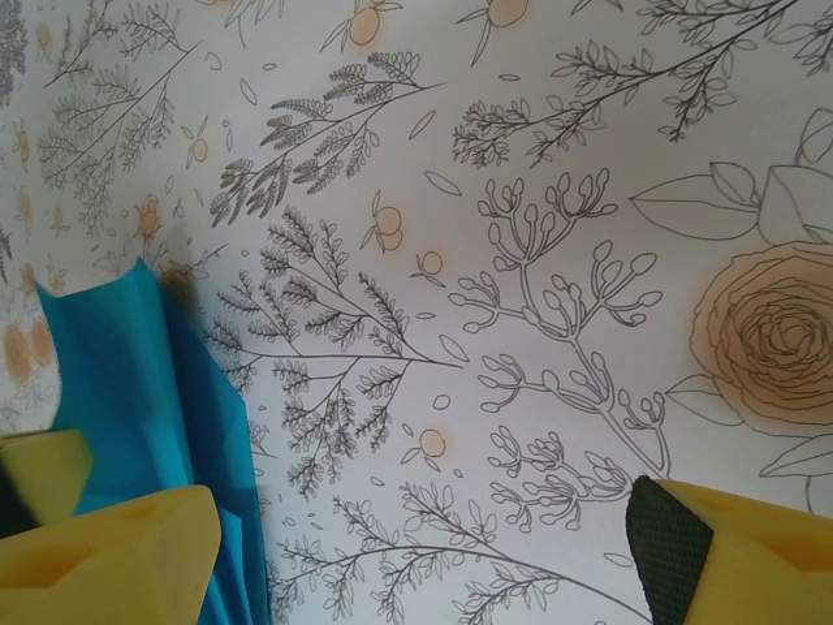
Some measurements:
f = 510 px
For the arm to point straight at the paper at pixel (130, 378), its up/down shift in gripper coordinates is 1.3in down.
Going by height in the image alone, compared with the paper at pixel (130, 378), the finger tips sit lower.
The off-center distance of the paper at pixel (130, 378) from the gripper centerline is 4.4in to the left.
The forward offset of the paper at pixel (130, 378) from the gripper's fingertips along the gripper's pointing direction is 3.8in.
